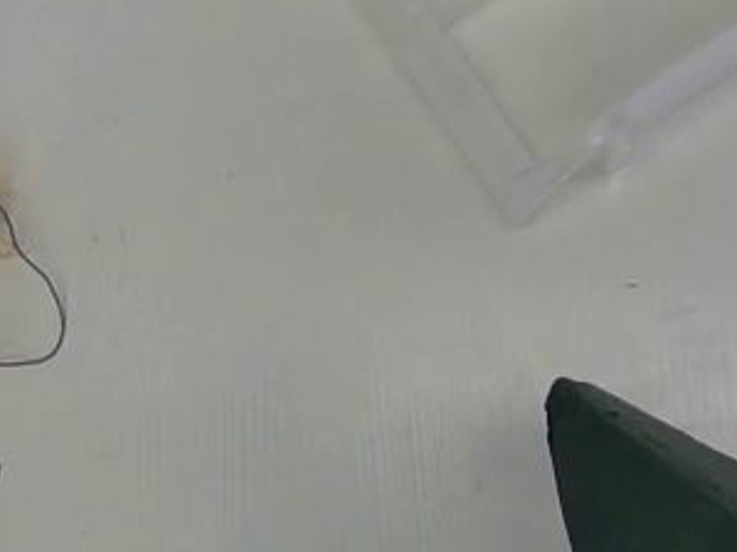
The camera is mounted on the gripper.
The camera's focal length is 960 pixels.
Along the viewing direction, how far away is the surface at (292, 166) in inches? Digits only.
19.8

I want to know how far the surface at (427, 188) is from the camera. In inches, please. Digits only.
19.1

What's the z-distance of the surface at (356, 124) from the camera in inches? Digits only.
19.6

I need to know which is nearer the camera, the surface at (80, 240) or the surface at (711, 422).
surface at (711, 422)

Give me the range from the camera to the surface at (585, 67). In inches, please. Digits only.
18.7

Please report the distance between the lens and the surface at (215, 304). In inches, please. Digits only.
19.8

